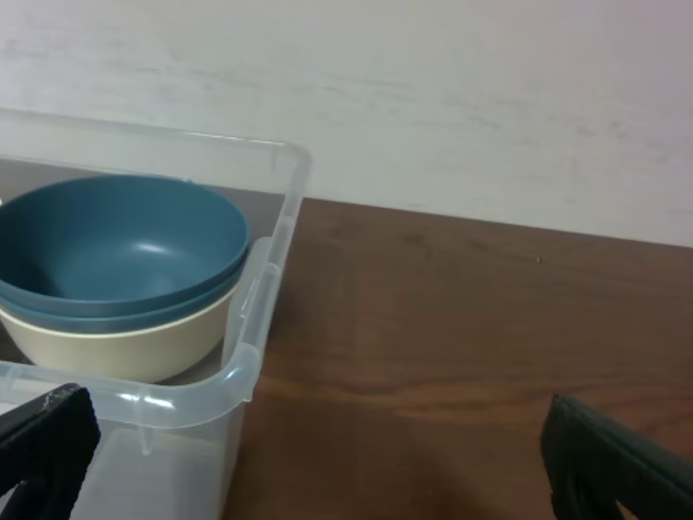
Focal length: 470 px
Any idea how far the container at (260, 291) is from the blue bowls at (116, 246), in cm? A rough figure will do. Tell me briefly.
About 20 centimetres apart.

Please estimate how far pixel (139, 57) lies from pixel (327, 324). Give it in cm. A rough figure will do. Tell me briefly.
approx 38 centimetres

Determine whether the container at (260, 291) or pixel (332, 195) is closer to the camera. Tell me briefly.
The container at (260, 291) is closest.

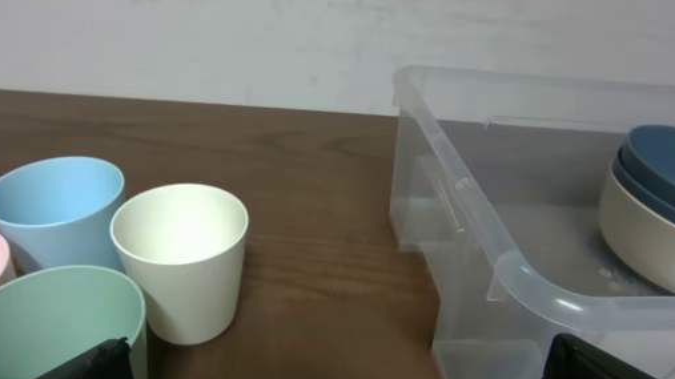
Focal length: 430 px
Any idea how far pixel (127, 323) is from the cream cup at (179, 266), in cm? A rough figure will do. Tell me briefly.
About 4 centimetres apart.

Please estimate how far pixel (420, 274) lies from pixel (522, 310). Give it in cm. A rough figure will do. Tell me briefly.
approx 19 centimetres

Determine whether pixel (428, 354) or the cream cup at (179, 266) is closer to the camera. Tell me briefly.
The cream cup at (179, 266) is closest.

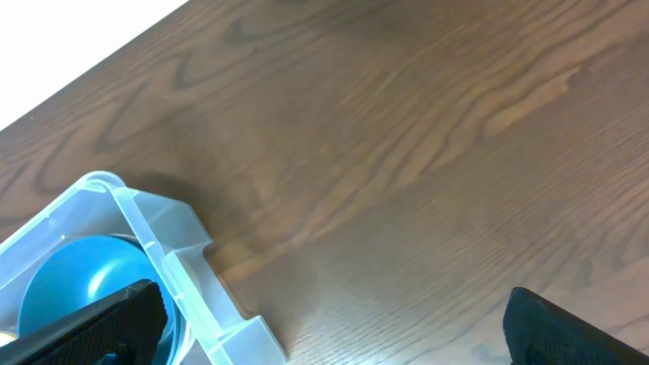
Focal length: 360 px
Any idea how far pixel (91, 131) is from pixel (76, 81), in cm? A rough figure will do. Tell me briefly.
About 8 centimetres apart.

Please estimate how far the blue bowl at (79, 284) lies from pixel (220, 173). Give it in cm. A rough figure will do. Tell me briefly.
approx 19 centimetres

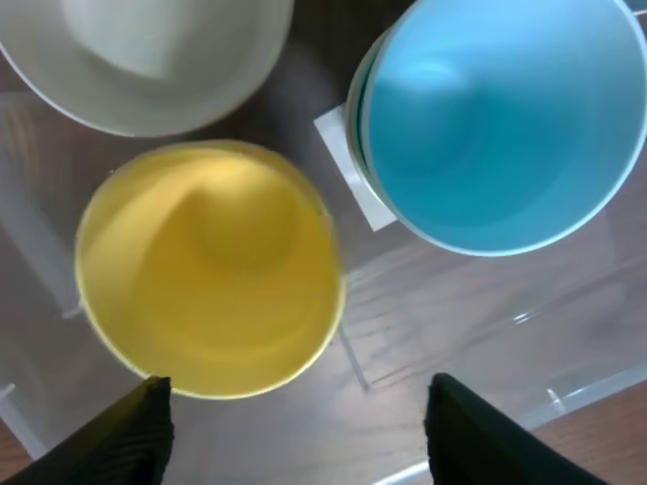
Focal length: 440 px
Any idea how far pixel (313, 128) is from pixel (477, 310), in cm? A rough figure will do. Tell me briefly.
About 15 centimetres apart.

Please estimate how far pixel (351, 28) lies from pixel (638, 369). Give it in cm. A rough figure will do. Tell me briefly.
approx 28 centimetres

